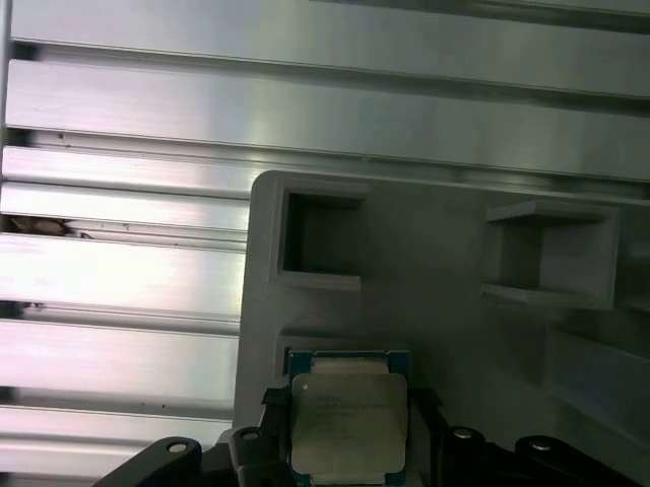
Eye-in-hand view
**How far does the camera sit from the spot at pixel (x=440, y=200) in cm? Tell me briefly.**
From where the picture was taken, the spot at pixel (x=440, y=200) is about 18.1 centimetres away.

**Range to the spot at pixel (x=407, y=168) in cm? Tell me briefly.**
The spot at pixel (x=407, y=168) is at a depth of 18.8 centimetres.

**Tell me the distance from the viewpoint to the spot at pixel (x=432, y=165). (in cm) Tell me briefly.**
Relative to the camera, the spot at pixel (x=432, y=165) sits at a depth of 18.9 centimetres.

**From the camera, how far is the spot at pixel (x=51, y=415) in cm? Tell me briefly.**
The spot at pixel (x=51, y=415) lies at roughly 18.5 centimetres from the camera.

